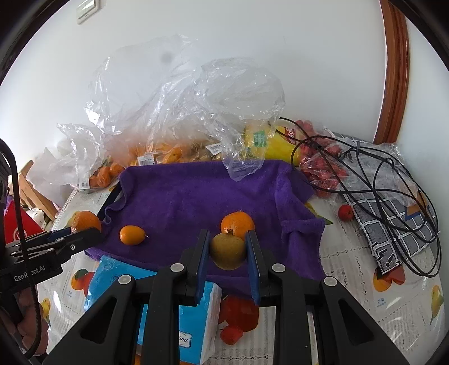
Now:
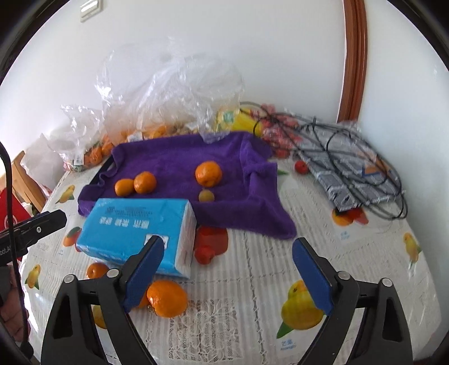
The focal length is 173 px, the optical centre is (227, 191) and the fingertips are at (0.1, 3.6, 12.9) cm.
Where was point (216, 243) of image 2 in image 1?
[245, 318]
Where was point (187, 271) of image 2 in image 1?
[212, 351]
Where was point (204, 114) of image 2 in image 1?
[230, 143]
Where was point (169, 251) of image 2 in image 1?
[192, 351]
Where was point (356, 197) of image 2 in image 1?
[399, 253]
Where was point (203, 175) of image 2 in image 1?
[232, 232]
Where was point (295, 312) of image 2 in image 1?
out of view
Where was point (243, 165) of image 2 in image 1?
[281, 214]
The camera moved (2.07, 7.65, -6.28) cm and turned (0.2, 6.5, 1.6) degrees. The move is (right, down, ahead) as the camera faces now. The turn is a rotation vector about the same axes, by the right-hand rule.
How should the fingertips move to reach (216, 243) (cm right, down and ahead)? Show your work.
Match in image 1: (245, 318)
Lens distortion: too large to triangulate
Depth ~ 22.3 cm
Right of the camera ~ -1.4 cm
Down from the camera ~ 6.9 cm
From the fingertips = (right, down, depth) - fingertips = (-1.4, 6.9, 22.3) - (0.1, 3.6, 12.9) = (-1.5, 3.3, 9.4) cm
Would closing now pinch that exact spot? no
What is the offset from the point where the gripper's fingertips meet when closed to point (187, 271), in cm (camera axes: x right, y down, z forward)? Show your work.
Match in image 1: (212, 351)
Lens distortion: too large to triangulate
Depth ~ 18.2 cm
Right of the camera ~ -4.6 cm
Down from the camera ~ 9.3 cm
From the fingertips = (right, down, depth) - fingertips = (-4.6, 9.3, 18.2) - (0.1, 3.6, 12.9) = (-4.7, 5.7, 5.3) cm
Would closing now pinch that exact spot? no
